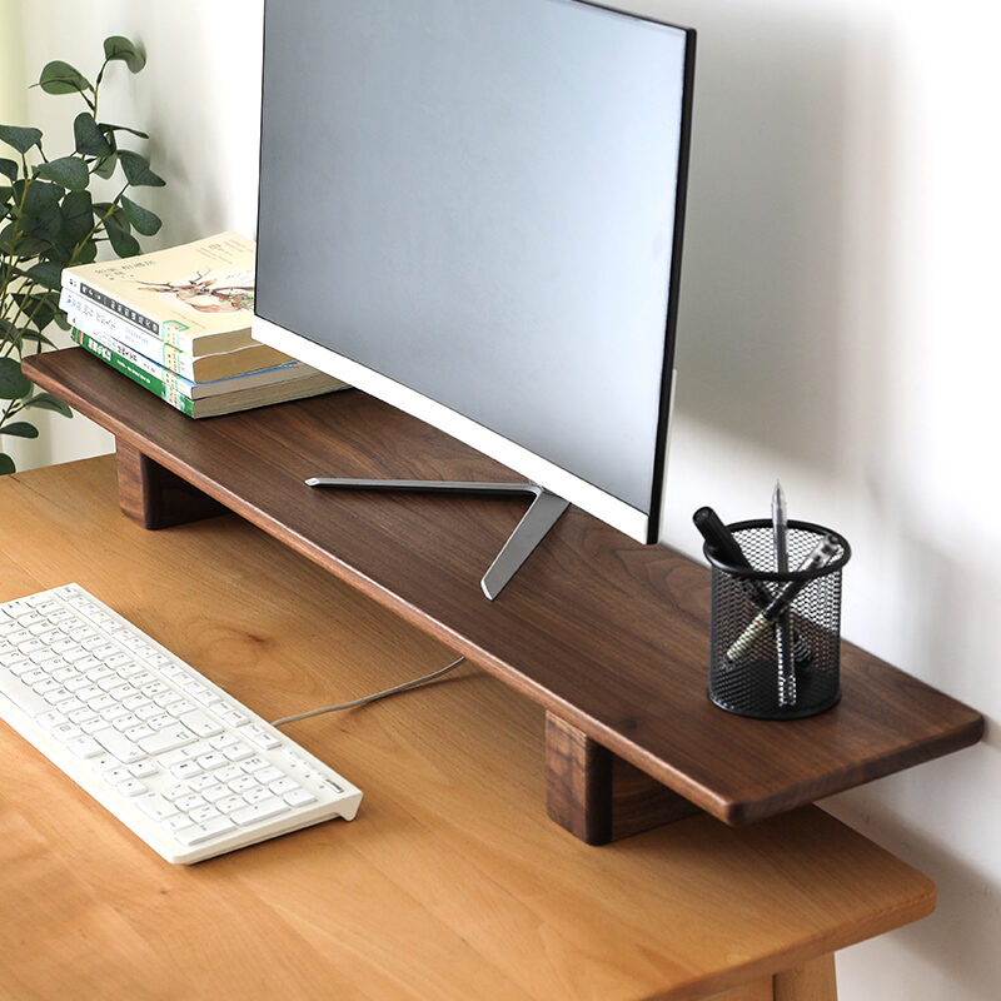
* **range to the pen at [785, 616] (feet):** 4.6
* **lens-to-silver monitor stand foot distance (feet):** 5.2
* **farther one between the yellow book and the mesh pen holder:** yellow book
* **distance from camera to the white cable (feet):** 5.3
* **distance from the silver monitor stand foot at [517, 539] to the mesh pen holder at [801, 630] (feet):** 0.8
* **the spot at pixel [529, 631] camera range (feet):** 4.9
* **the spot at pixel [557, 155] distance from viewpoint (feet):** 4.8
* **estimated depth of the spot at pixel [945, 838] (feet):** 4.9
